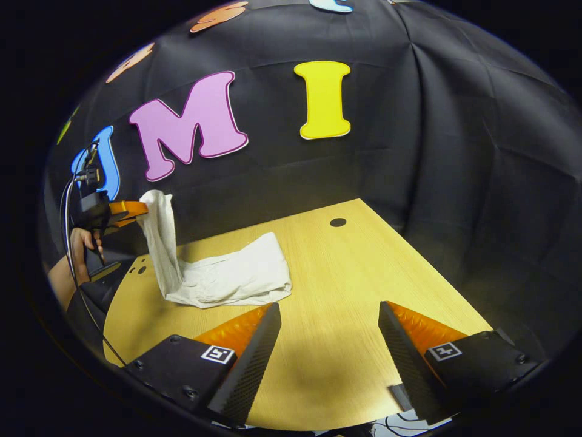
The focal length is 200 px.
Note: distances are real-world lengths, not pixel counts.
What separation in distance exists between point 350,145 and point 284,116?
0.246 metres

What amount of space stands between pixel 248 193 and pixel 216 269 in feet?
0.968

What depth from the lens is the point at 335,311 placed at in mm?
337

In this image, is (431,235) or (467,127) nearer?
(467,127)

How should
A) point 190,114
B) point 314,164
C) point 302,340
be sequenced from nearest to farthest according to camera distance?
point 302,340
point 190,114
point 314,164

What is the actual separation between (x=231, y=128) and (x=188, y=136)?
5.32 inches

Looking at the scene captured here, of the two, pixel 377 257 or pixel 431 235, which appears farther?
pixel 431 235

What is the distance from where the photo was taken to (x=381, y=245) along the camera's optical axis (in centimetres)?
47.7

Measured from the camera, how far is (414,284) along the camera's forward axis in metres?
0.328

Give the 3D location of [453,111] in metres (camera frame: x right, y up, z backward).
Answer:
(0.509, 0.419, -0.372)

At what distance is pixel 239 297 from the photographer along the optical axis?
16.05 inches

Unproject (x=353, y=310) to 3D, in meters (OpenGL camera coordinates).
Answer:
(0.115, -0.206, -0.327)

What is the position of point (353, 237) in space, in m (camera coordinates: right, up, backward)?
(0.182, -0.064, -0.541)

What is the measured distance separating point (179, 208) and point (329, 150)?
0.567m

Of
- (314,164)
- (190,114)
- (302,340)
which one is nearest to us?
(302,340)

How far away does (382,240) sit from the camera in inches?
19.54

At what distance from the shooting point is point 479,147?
354mm

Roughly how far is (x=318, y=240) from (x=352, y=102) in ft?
1.646

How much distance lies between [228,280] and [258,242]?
160mm

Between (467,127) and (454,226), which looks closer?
(467,127)

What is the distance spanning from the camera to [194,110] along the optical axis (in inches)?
16.43

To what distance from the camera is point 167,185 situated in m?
0.550

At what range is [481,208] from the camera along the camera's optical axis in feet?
1.383
